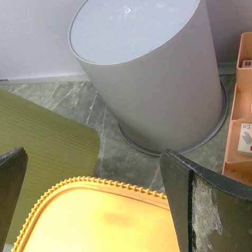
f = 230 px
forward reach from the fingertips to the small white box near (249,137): 15 cm
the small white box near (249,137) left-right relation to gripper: right
